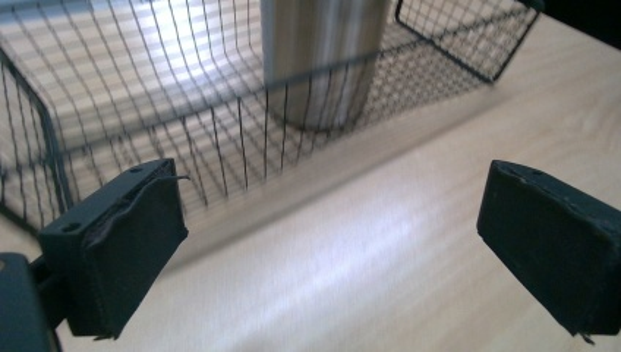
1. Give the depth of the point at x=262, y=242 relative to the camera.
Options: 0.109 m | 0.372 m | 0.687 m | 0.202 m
0.202 m
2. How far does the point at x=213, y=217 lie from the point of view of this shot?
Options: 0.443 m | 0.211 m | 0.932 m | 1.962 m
0.211 m
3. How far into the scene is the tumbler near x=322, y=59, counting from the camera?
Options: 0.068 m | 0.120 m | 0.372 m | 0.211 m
0.211 m
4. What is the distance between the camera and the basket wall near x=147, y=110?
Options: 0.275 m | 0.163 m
0.275 m
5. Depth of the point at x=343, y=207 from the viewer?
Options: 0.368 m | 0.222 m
0.222 m
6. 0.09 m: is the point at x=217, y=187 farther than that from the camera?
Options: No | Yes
Yes
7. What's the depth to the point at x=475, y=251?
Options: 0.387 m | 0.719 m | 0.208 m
0.208 m
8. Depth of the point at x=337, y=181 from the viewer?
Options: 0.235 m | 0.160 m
0.235 m
